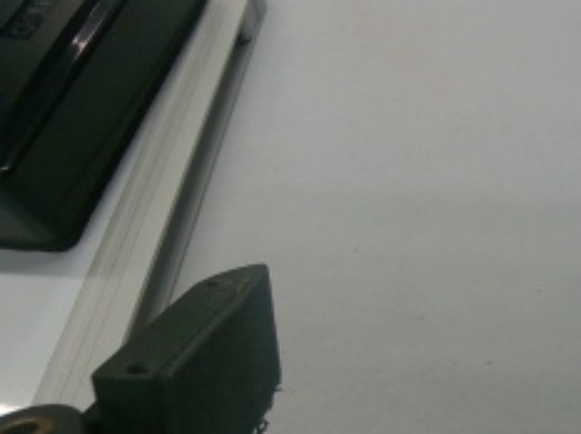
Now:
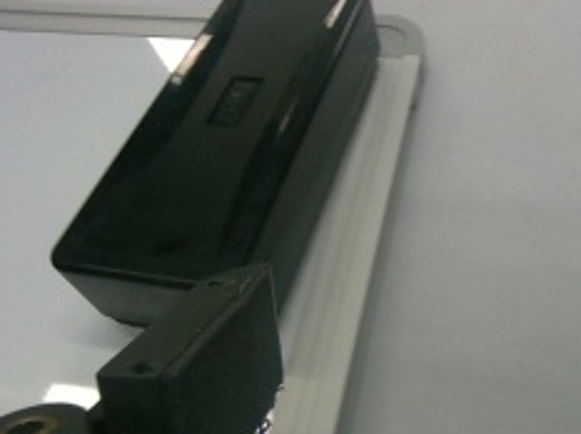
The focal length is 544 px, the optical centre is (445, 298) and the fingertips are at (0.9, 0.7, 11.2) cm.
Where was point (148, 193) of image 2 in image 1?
out of view
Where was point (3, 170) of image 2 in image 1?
out of view
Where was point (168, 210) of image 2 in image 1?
out of view
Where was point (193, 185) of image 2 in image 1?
out of view
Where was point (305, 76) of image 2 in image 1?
out of view
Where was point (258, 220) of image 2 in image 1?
[40, 119]
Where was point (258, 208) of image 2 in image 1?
[42, 108]
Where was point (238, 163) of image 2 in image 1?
[26, 69]
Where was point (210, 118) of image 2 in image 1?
[2, 31]
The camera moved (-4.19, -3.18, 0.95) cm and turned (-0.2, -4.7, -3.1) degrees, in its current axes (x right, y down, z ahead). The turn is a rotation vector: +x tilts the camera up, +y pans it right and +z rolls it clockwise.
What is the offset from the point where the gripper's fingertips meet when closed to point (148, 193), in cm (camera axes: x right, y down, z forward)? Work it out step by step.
In image 1: out of view, so can't triangulate
Estimated depth ≈ 14.0 cm
Right of the camera = (x − centre x) × depth ÷ focal length = (148 − 445) × 14.0 ÷ 544 = -7.6 cm
Down from the camera = (y − centre y) × depth ÷ focal length = (193 − 298) × 14.0 ÷ 544 = -2.7 cm
Offset = (right, down, depth) − fingertips = (-7.6, -2.7, 14.0) − (0.9, 0.7, 11.2) = (-8.5, -3.4, 2.8) cm
Between the fingers? no
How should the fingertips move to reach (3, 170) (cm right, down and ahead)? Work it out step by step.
In image 1: out of view, so can't triangulate
Estimated depth ≈ 18.5 cm
Right of the camera ≈ -15.2 cm
Down from the camera ≈ -4.4 cm
Offset = (right, down, depth) − fingertips = (-15.2, -4.4, 18.5) − (0.9, 0.7, 11.2) = (-16.1, -5.1, 7.3) cm
Between the fingers? no
